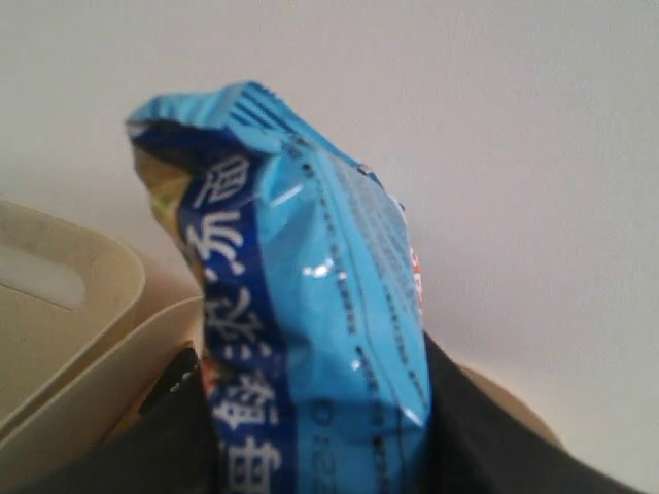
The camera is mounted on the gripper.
**Question:** What distance is the spot at pixel x=377, y=442 from the camera at? I need it in cm.
**Answer:** 7.2 cm

**Question:** Could you estimate how far the spot at pixel x=427, y=94 is from the camera? I need it in cm.
**Answer:** 19.3 cm

**Question:** Would the spot at pixel x=523, y=155 be farther from the viewpoint than the spot at pixel x=514, y=479? Reply YES or NO.
**Answer:** YES

**Question:** Can you see whether the spot at pixel x=78, y=397 or the spot at pixel x=465, y=323 is farther from the camera?
**Answer:** the spot at pixel x=465, y=323

**Question:** Depth estimate for the spot at pixel x=101, y=85, please. I need it in cm.
**Answer:** 22.8 cm

**Question:** How far is the spot at pixel x=427, y=94 away from the spot at pixel x=465, y=323? I need it in cm.
**Answer:** 9.9 cm

